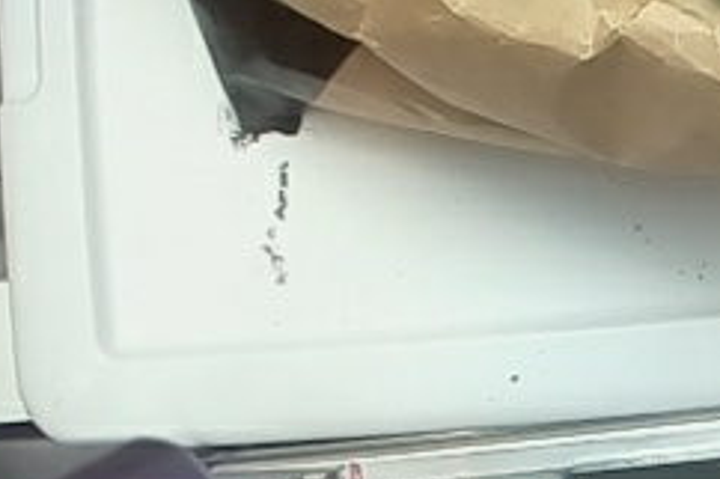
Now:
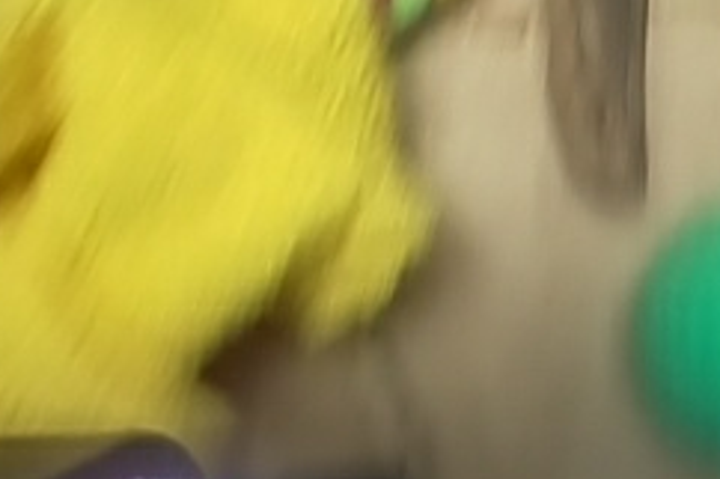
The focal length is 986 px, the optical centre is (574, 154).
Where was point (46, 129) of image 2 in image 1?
out of view
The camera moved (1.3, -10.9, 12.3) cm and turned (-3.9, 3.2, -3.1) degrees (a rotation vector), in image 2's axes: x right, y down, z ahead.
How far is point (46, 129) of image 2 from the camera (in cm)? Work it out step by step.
Same point in image 1: out of view, so can't triangulate
Depth by eye ≈ 11.0 cm
